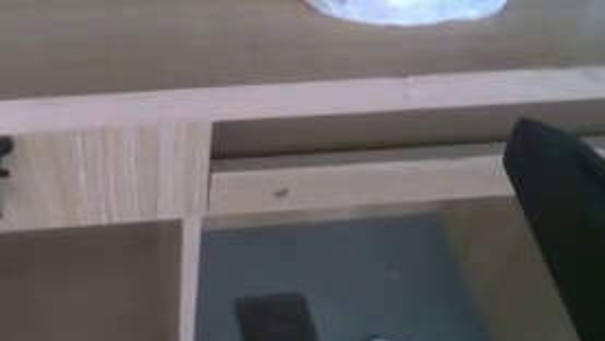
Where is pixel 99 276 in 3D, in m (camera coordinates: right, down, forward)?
(-0.272, 0.145, 0.925)

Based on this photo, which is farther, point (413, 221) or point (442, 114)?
point (413, 221)

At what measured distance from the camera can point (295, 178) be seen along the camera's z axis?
525 mm

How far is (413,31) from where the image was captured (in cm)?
48.8

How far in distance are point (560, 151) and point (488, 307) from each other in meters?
1.044

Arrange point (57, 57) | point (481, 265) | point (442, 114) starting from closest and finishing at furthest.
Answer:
point (57, 57)
point (442, 114)
point (481, 265)

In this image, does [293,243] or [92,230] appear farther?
[293,243]

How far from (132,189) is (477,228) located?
0.747 metres

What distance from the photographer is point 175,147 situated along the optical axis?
46.8cm

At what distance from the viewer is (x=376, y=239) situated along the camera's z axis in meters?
1.204

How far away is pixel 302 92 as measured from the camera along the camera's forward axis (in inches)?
17.38

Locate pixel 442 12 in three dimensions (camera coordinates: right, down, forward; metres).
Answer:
(0.088, -0.102, 0.488)

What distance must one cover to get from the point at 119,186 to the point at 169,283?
0.986 feet

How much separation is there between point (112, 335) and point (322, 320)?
34.4 cm

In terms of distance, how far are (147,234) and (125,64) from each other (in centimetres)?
58.6

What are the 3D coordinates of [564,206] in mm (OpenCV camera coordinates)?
(40, 6, 120)

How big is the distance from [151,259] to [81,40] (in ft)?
1.853

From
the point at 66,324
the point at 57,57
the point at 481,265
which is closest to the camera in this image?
the point at 57,57

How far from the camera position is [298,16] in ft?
1.577

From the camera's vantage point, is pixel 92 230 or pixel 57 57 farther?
pixel 92 230

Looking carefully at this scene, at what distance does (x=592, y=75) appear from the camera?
494 millimetres

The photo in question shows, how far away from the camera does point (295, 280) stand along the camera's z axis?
1128 mm

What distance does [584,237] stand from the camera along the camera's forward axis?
11.4cm
